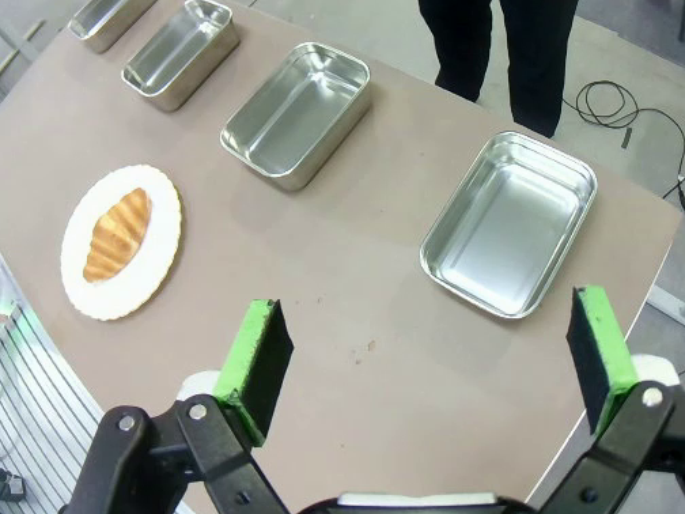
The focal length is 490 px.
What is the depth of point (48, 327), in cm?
55.5
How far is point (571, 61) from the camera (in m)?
1.708
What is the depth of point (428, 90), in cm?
62.2
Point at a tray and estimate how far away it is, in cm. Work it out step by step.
Location: (496, 248)
Edge pixels: (455, 192), (564, 253)
Apparent size = √((564 - 455)² + (253 - 192)²) = 125 px
Actual size ≈ 13.1 cm
Depth = focal length · actual size / apparent size = 490 · 13.1 / 125 = 51.4 cm
